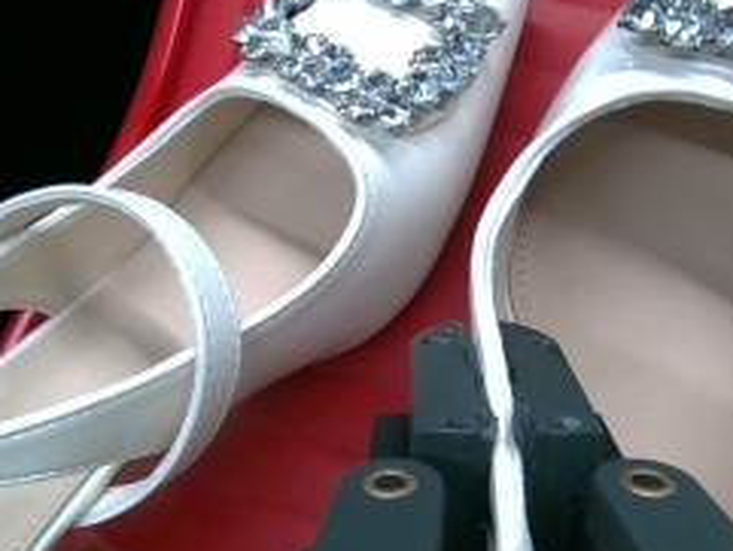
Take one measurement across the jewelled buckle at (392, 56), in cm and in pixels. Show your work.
Real size ≈ 5.3 cm
Endpoints: (244, 56), (482, 56)
Size in the image = 482 - 244 = 238 px
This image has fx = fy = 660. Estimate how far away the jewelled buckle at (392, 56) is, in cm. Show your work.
Distance = focal length · real size / size in the image = 660 · 5.3 / 238 = 14.7 cm
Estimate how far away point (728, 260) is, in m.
0.140
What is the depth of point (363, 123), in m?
0.135
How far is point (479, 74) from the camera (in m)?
0.142
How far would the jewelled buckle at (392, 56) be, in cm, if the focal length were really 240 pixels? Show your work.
Distance = focal length · real size / size in the image = 240 · 5.3 / 238 = 5.3 cm
